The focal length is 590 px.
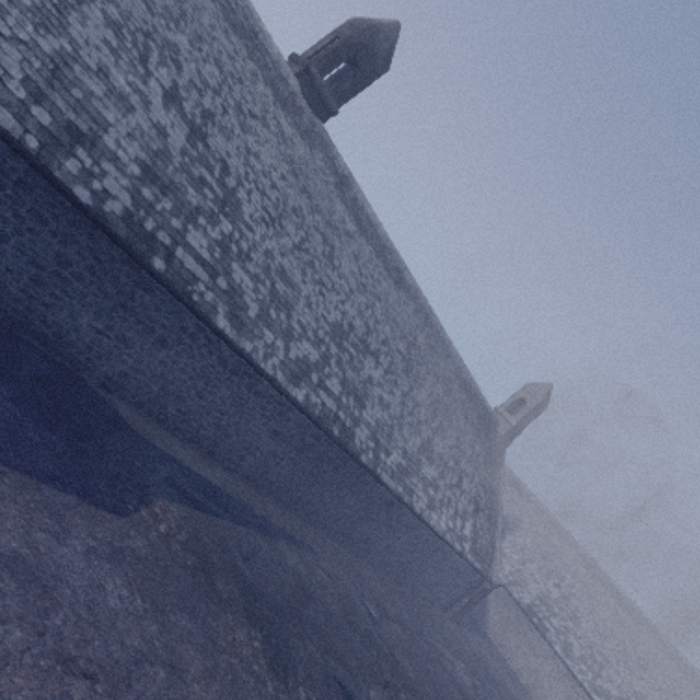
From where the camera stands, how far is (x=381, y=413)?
71.9 feet

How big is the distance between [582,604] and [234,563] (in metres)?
34.1

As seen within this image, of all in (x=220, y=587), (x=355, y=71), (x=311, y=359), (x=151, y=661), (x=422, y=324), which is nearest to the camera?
(x=151, y=661)

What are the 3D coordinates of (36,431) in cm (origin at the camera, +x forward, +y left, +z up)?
(1103, 525, -142)

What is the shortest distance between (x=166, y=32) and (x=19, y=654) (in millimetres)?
13168

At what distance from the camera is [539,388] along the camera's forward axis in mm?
35147

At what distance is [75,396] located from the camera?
13333mm

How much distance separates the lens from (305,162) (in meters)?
19.7

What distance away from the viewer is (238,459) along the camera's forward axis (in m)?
18.0

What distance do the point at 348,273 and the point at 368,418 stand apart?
515 centimetres

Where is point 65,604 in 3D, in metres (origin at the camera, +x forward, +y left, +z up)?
(8.39, 3.65, -3.36)

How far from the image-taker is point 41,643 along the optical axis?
756cm

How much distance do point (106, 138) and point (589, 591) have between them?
136 ft

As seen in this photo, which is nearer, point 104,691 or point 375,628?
point 104,691

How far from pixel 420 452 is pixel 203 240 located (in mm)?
13527

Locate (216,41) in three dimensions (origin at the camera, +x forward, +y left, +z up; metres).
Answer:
(16.38, 3.35, 8.05)

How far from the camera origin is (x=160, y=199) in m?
13.9

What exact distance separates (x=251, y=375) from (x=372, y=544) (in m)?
10.8

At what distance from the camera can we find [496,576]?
31.2 m

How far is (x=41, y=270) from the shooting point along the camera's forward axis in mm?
12778

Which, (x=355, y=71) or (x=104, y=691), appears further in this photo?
(x=355, y=71)

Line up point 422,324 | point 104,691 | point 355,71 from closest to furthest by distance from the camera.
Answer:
point 104,691, point 355,71, point 422,324

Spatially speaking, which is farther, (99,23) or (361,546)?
(361,546)
